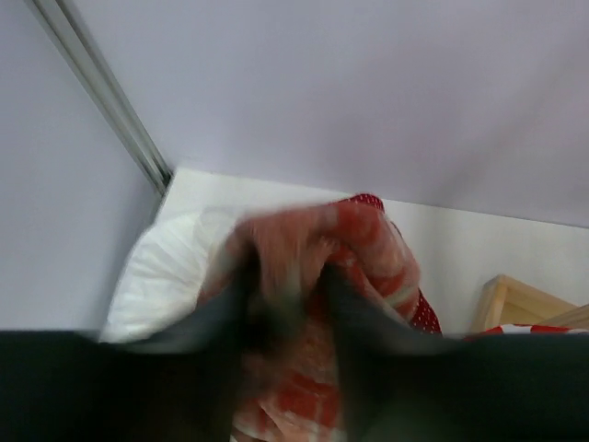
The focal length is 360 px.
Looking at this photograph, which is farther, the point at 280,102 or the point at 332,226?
the point at 280,102

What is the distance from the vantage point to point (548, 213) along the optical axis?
570 mm

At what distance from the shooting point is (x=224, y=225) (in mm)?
570

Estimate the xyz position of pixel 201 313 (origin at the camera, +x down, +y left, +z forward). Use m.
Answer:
(0.023, 0.024, 0.091)

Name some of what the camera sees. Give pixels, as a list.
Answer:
- plaid skirt [359, 250]

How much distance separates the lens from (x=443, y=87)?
400 millimetres

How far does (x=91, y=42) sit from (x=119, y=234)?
0.298 meters

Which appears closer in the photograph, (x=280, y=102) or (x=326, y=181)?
(x=280, y=102)

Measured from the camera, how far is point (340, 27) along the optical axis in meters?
0.361

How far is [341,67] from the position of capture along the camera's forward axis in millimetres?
403

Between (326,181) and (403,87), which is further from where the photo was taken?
(326,181)

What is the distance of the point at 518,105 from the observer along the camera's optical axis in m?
0.401

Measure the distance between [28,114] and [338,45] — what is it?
0.349 m

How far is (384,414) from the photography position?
6.3 centimetres

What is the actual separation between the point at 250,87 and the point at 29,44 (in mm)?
241

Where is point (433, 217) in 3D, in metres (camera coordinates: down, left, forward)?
(-0.011, -0.232, 0.601)

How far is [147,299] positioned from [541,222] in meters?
0.646

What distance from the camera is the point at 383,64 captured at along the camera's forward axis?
15.34 inches
